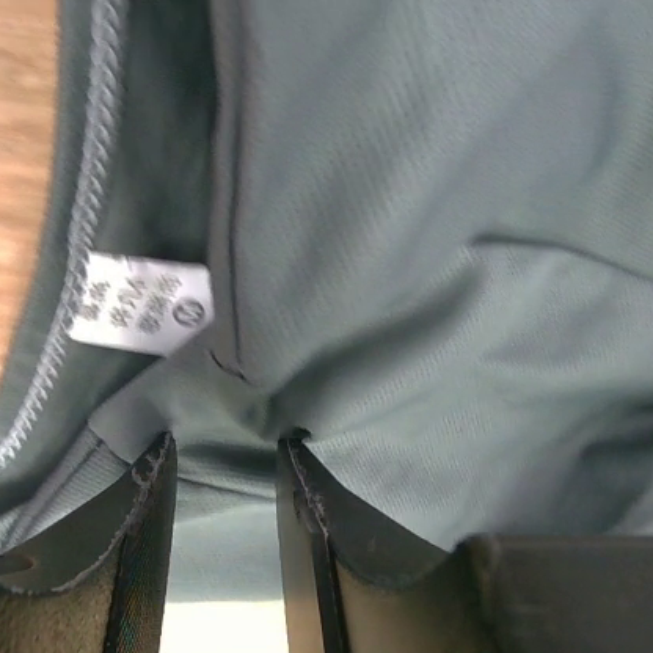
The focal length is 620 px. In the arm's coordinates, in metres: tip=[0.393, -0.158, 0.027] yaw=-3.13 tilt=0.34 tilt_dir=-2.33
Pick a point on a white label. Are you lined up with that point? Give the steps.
White label: pixel (142, 305)
Going straight down, the gripper lands at: (225, 436)
Gap right in the picture ≈ -0.017 m
Gap up in the picture ≈ 0.037 m
Picture right, in the arm's axes = (cos(yaw), sin(yaw)) = (cos(-3.13), sin(-3.13)) = (-1.000, -0.012)
Picture up, in the arm's axes = (-sin(yaw), cos(yaw)) = (0.012, -1.000)
Move = gap right × picture right + gap up × picture up = -0.017 × (-1.000, -0.012) + 0.037 × (0.012, -1.000) = (0.017, -0.037) m
Target = tip + move = (0.393, -0.158) + (0.017, -0.037) = (0.410, -0.195) m
Distance to move = √(0.017² + (-0.037)²) = 0.041 m
Lined up (within 0.02 m)? 0.041 ≥ 0.02, so no
